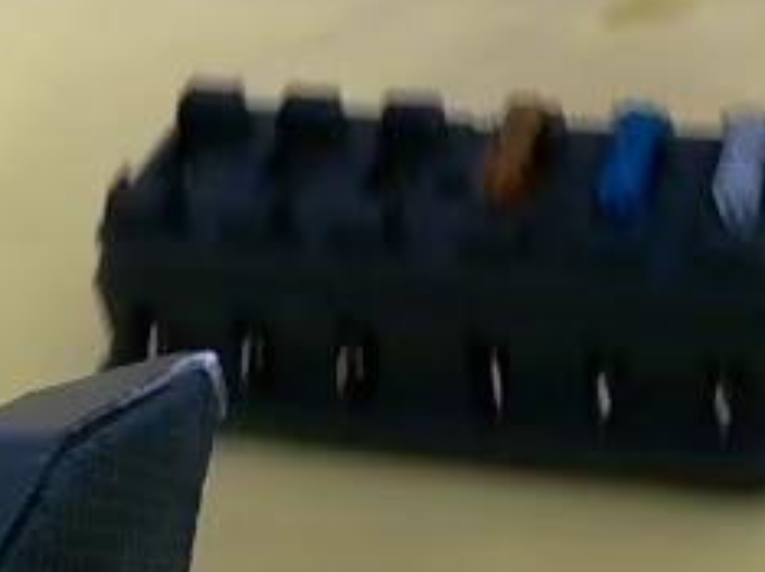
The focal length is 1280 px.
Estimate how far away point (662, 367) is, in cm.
16.0
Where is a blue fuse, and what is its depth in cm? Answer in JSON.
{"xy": [642, 132], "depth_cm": 17.2}
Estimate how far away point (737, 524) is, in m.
0.163
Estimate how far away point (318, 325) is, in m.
0.166
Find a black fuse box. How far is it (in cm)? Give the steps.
Location: (393, 308)
Edges: (474, 454), (496, 135)
Size in pixels = sqrt((496 - 474)^2 + (454 - 135)^2) = 320 px
Actual size ≈ 4.3 cm
Depth = focal length * actual size / size in pixels = 1280 * 4.3 / 320 = 17.2 cm
